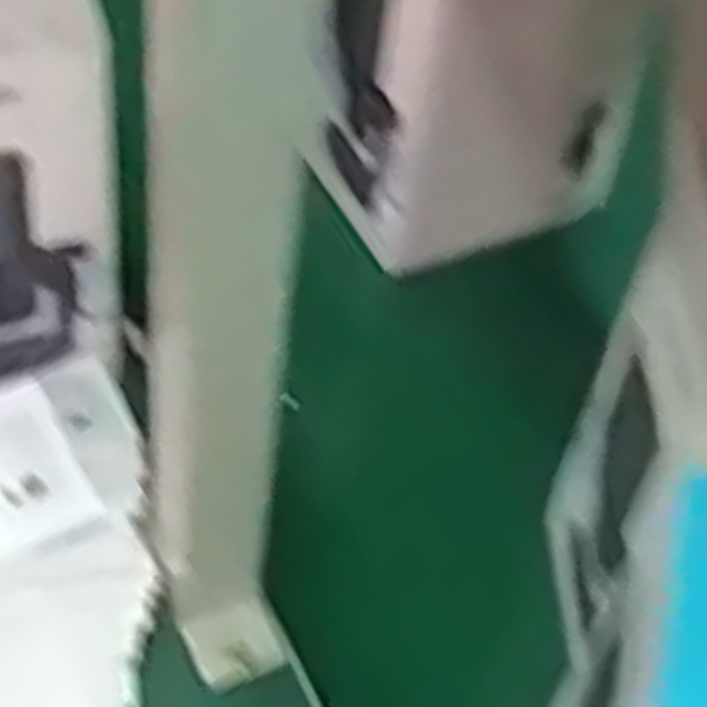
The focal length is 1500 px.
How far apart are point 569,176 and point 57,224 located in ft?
1.060

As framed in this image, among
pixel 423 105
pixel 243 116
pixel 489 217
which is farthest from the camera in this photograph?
pixel 489 217

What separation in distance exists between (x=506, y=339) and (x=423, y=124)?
175mm

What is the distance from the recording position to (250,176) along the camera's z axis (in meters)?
0.649

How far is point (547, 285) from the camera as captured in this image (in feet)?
2.939

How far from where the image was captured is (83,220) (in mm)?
684

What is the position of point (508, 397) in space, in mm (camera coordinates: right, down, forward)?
(94, 27, 919)

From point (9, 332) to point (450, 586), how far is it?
13.80 inches

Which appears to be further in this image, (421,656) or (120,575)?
(421,656)

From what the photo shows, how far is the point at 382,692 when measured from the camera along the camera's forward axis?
0.951m

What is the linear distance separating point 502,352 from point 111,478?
0.946ft

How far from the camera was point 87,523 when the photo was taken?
700 mm

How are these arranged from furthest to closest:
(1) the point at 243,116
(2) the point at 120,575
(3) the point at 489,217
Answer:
(3) the point at 489,217 > (2) the point at 120,575 > (1) the point at 243,116

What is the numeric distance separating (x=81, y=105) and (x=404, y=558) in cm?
42.3

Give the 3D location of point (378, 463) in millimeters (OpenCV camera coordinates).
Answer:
(15, 68, 935)

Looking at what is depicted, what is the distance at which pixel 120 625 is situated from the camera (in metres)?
0.688

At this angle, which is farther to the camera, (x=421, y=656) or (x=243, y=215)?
(x=421, y=656)

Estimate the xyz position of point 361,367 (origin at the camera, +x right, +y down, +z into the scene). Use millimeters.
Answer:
(4, 9, 916)

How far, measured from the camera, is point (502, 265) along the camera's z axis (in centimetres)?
89.2

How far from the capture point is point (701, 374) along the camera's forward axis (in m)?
0.543

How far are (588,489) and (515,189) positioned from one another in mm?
241

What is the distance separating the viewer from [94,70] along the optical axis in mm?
613
